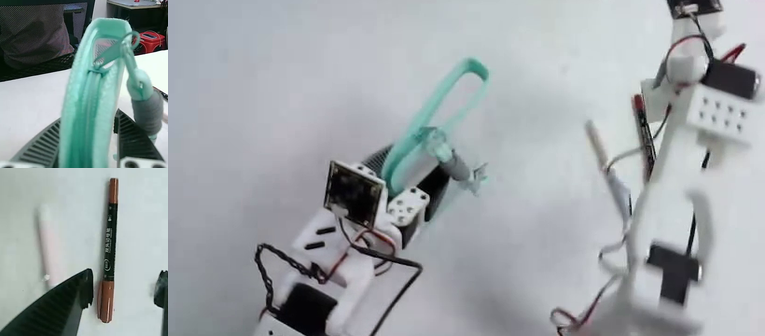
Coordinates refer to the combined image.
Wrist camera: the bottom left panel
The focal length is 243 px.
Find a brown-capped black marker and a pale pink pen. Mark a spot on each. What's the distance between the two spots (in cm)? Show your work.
Brown-capped black marker: at (108, 243), depth ≈ 24.7 cm
Pale pink pen: at (50, 249), depth ≈ 24.0 cm
Difference in the image plane ≈ 5.8 cm
Depth difference = 24.7 − 24.0 = 0.7 cm
Straight-line distance = √(difference in the image plane² + depth difference²) = √(5.8² + 0.7²) = 5.8 cm
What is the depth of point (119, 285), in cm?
25.5
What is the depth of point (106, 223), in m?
0.25
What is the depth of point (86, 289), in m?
0.13
